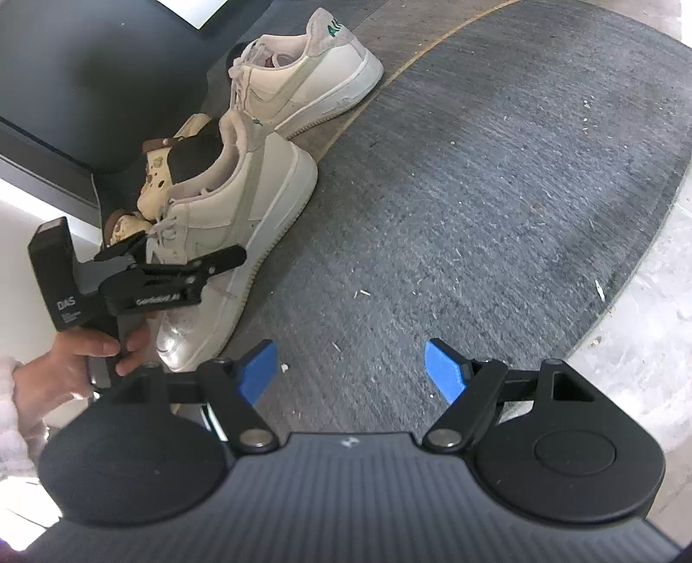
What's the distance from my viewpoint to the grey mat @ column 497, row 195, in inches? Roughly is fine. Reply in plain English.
The distance between the lens and the grey mat @ column 497, row 195 is 8 in.
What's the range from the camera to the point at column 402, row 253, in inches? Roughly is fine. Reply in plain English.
The point at column 402, row 253 lies at roughly 10 in from the camera.
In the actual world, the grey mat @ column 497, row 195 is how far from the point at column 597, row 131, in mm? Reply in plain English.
Between the grey mat @ column 497, row 195 and the point at column 597, row 131, the distance is 105 mm.
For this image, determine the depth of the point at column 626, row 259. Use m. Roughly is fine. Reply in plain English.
The point at column 626, row 259 sits 0.15 m from the camera.
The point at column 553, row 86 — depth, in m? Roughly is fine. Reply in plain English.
Along the camera's viewing axis, the point at column 553, row 86 is 0.21 m out.
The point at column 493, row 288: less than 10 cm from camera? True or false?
False.
